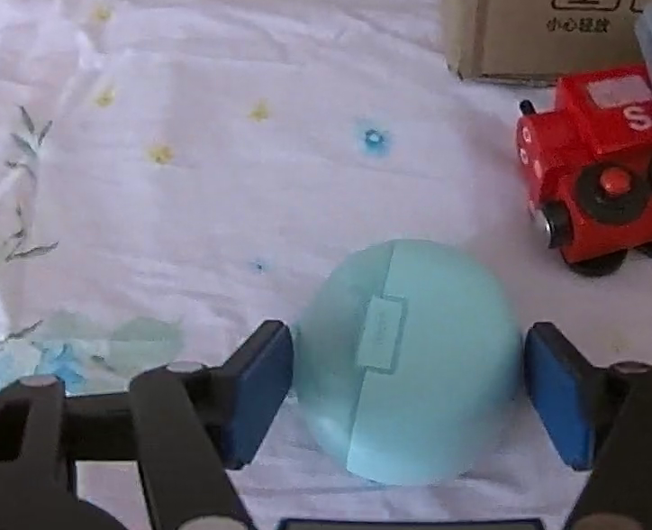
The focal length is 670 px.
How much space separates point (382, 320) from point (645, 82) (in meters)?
0.10

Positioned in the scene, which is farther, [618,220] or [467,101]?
[467,101]

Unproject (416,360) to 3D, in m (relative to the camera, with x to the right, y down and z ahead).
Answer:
(0.018, 0.019, 0.133)

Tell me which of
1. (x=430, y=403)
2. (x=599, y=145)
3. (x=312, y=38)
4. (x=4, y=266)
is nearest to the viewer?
(x=430, y=403)

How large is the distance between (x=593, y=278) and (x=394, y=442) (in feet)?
0.25

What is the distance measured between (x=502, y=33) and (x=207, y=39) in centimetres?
10.3

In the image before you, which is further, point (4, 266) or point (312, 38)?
point (312, 38)

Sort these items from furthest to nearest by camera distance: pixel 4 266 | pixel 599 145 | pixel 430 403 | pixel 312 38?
pixel 312 38 → pixel 4 266 → pixel 599 145 → pixel 430 403

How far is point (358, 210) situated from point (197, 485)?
0.405ft

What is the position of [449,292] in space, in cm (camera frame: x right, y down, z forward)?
(2.6, 0.6, 13.8)

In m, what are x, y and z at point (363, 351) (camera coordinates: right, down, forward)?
(0.007, 0.017, 0.135)

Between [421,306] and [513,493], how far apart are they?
0.172ft

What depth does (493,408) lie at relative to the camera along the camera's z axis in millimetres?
133

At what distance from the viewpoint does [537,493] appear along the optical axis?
14.6 centimetres

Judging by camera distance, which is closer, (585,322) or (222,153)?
(585,322)

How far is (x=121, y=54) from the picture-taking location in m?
0.22

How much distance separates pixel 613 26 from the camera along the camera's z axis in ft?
0.57

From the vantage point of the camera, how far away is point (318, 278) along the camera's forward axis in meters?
0.18

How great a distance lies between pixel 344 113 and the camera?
0.20m

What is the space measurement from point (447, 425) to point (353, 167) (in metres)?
0.09

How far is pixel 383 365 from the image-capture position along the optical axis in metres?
0.13

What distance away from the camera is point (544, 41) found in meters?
0.18

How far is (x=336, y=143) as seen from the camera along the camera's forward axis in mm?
199
